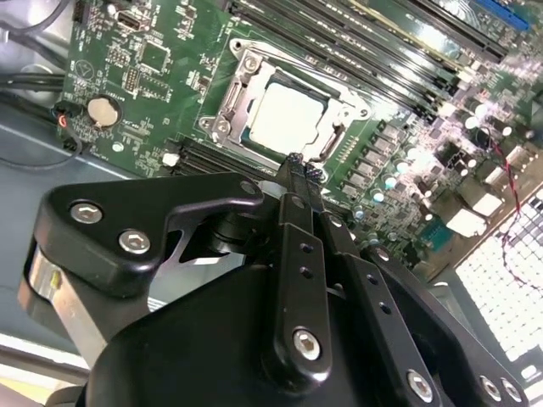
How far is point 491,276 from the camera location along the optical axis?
0.221 metres

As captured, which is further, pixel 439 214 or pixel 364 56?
pixel 439 214

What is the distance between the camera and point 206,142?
244 mm

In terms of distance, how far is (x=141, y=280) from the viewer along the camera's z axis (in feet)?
0.227

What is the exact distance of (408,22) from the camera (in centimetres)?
19.8

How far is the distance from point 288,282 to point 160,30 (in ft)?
0.634

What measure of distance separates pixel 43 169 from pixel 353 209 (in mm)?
222

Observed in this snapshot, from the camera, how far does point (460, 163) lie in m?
0.241

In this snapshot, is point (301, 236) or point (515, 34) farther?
point (515, 34)

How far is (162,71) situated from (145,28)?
2.6cm

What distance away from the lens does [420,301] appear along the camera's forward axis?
9.9 centimetres

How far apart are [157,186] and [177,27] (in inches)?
6.11

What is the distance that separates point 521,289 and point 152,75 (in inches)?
10.50

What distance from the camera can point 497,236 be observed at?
0.754ft

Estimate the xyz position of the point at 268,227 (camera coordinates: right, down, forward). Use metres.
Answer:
(-0.001, 0.009, 0.111)

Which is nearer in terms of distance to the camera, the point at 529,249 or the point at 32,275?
the point at 32,275

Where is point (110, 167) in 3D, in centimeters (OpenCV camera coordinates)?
(-12.1, -2.6, 25.4)

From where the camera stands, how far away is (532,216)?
21.1 centimetres

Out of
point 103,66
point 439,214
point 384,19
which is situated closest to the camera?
point 384,19

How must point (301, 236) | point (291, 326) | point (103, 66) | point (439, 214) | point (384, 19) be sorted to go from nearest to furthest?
point (291, 326)
point (301, 236)
point (384, 19)
point (103, 66)
point (439, 214)

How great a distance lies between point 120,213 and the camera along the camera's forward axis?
0.076 m

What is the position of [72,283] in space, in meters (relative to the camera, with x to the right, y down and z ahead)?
(-0.040, 0.017, 0.068)

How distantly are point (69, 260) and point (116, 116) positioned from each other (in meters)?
0.187
